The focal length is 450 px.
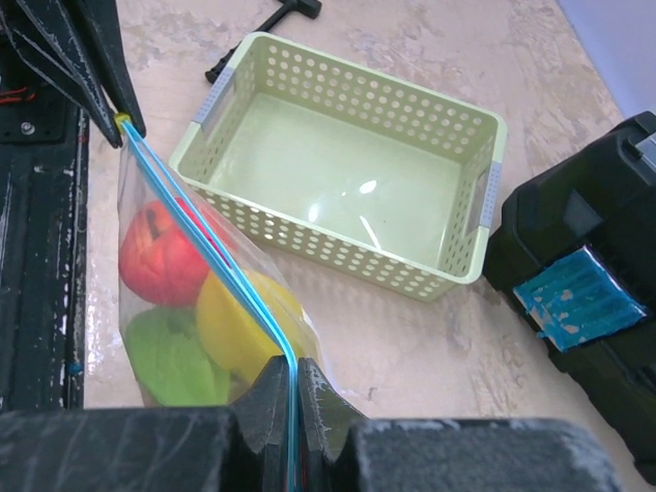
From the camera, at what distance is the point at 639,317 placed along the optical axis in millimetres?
336

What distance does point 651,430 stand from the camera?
39.7cm

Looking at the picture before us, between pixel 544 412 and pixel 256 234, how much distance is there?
332mm

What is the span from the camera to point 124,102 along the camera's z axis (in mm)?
237

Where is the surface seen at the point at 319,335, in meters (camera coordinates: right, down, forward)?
(-0.009, 0.087, 0.439)

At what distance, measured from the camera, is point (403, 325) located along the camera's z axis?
458 millimetres

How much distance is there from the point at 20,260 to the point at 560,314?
49.2cm

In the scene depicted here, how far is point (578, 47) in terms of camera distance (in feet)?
2.31

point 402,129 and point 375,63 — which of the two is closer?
point 402,129

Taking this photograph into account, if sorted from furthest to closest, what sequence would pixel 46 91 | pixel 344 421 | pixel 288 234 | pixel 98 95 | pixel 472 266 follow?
pixel 46 91
pixel 288 234
pixel 472 266
pixel 98 95
pixel 344 421

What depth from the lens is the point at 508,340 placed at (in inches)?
18.54

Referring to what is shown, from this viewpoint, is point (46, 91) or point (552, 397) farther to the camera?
point (46, 91)

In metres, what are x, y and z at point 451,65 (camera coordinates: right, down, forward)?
(0.171, -0.251, 0.639)

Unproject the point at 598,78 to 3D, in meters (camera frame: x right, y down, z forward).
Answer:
(0.395, -0.246, 0.680)

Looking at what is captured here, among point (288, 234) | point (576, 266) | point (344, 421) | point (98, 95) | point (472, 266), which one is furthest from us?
point (288, 234)

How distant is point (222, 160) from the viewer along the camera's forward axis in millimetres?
502

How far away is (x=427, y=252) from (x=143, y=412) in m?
0.48

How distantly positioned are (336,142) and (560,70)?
377 mm

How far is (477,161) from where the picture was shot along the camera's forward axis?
509 mm

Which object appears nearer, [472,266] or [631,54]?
[472,266]

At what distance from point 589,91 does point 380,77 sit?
1.192ft

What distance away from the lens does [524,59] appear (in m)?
0.67

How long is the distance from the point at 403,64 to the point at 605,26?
0.32 meters
